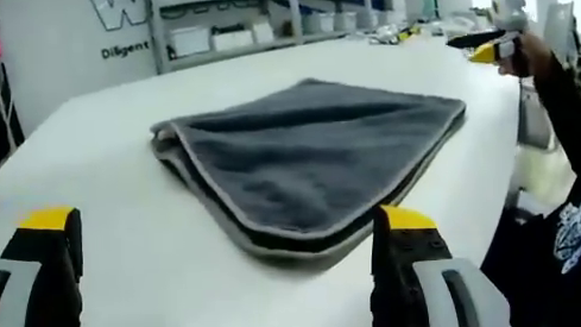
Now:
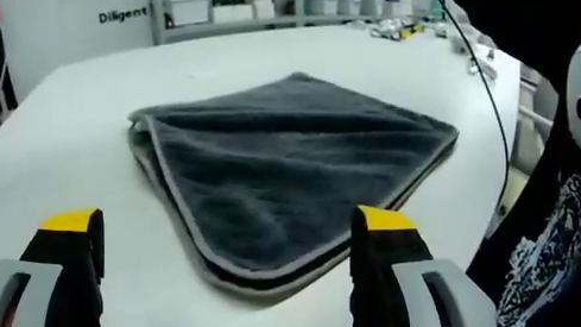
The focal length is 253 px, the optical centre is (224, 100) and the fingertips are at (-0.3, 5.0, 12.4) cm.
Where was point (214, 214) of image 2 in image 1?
[252, 194]
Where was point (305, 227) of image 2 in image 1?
[344, 193]
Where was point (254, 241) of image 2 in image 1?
[296, 211]
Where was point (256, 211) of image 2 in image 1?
[292, 187]
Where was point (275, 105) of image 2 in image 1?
[293, 104]
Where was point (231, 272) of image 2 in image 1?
[280, 236]
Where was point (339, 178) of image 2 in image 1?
[364, 153]
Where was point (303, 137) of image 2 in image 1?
[325, 125]
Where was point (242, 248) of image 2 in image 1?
[286, 217]
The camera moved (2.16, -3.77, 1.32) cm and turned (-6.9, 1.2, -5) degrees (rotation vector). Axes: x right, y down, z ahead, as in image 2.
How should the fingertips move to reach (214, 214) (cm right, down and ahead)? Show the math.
In image 1: (252, 194)
Lens distortion: small
Without the rotation = (252, 194) rotated by (6.9, -1.2, 5) degrees = (239, 162)
Shift in y = 162 - 214 = -52 px
Pixels from centre = 162 - 100 = 62 px
Depth = (focal length * move down - pixels from centre * move ahead) / shift = (253 * (-3.77) - 62 * 1.32) / (-52) = (-953.81 - 81.84) / (-52) = -1035.65 / (-52) = 19.9 cm
Right of the camera ≈ -0.9 cm
Down from the camera ≈ 9.7 cm
Offset = (right, down, depth) - fingertips = (-0.9, 9.7, 19.9) - (-0.3, 5.0, 12.4) = (-0.6, 4.7, 7.5) cm
Between the fingers? no
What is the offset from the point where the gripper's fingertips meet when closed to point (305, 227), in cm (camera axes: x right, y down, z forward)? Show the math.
In image 1: (344, 193)
Lens distortion: noticeable, but triangulation still works here
Without the rotation = (344, 193) rotated by (6.9, -1.2, 5) degrees = (326, 168)
Shift in y = 168 - 227 = -59 px
Pixels from centre = 168 - 100 = 68 px
Depth = (focal length * move down - pixels from centre * move ahead) / shift = (253 * (-3.77) - 68 * 1.32) / (-59) = (-953.81 - 89.76) / (-59) = -1043.57 / (-59) = 17.7 cm
Right of the camera ≈ 6.5 cm
Down from the camera ≈ 10.2 cm
Offset = (right, down, depth) - fingertips = (6.5, 10.2, 17.7) - (-0.3, 5.0, 12.4) = (6.8, 5.2, 5.3) cm
Between the fingers? no
